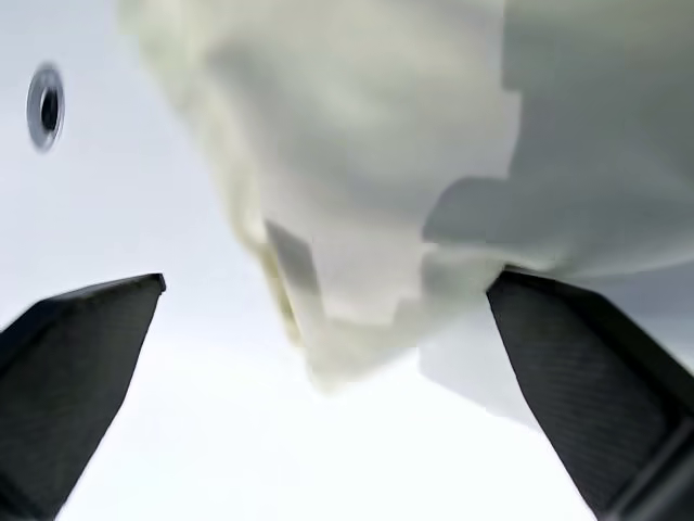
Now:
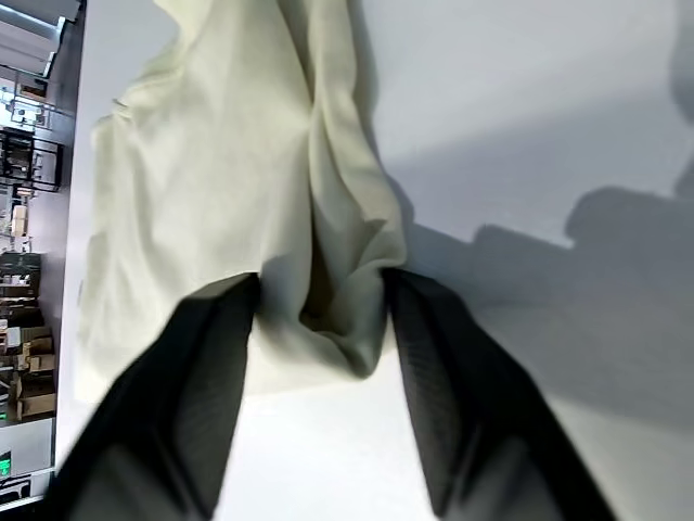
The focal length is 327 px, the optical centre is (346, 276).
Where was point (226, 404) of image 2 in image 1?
on the gripper
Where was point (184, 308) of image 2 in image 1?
on the gripper
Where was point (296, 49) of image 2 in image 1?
out of view
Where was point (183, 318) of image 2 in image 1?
on the gripper
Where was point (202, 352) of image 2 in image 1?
on the gripper
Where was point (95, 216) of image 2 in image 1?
out of view
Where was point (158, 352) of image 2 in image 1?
on the gripper
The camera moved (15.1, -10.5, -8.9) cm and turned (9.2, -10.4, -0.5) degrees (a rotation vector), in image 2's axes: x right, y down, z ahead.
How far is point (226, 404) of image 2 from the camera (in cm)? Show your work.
Match in image 1: it moves with the camera, so can't triangulate
Estimated depth: about 7.5 cm
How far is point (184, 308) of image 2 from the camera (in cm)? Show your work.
Match in image 1: it moves with the camera, so can't triangulate
Estimated depth: about 7.2 cm
